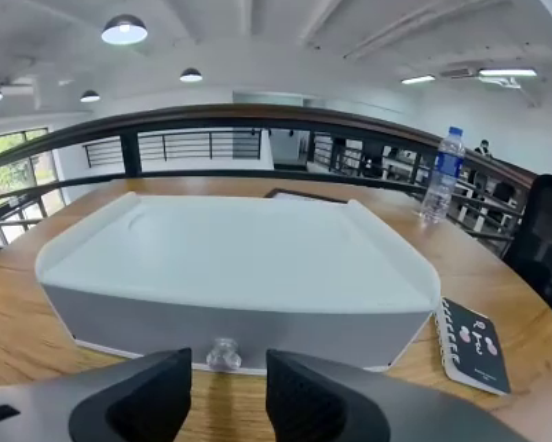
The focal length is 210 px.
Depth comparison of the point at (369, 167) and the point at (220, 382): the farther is the point at (369, 167).
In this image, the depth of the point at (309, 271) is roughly 4.6 inches.
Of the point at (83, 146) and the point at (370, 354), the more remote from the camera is the point at (83, 146).
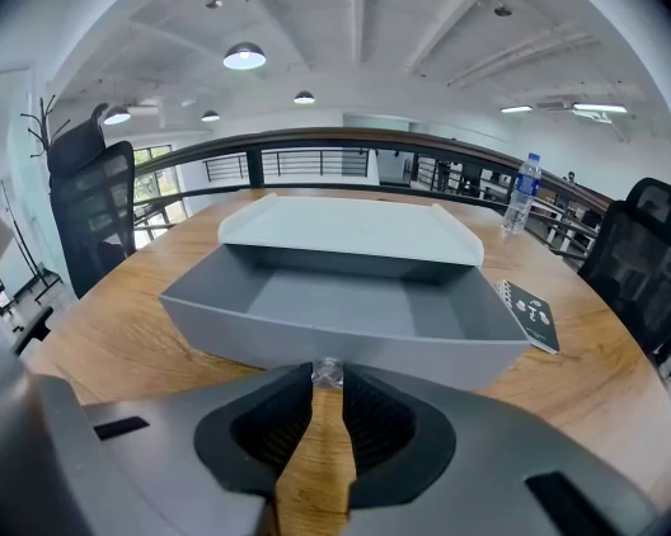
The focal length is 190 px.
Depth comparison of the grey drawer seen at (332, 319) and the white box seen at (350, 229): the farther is the white box.
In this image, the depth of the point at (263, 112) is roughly 173.0 inches.
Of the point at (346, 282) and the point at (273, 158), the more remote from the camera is the point at (273, 158).
